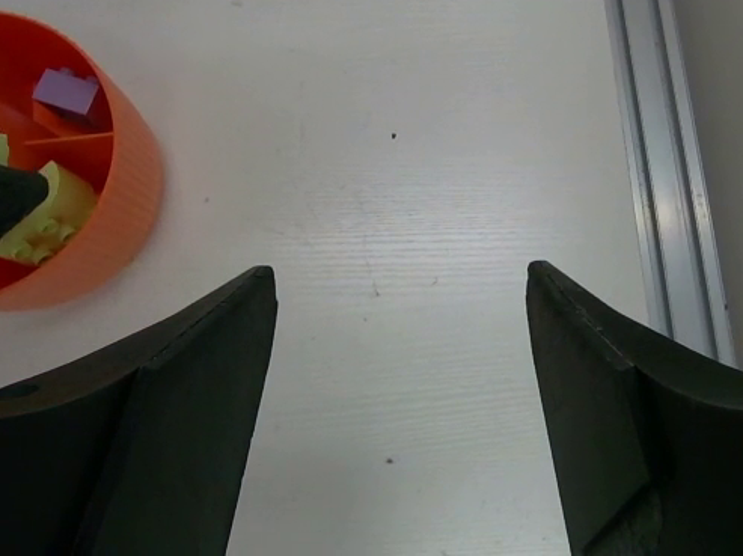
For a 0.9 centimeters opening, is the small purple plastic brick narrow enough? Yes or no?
No
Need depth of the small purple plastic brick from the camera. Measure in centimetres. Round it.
33 centimeters
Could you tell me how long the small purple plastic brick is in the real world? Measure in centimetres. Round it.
3 centimeters
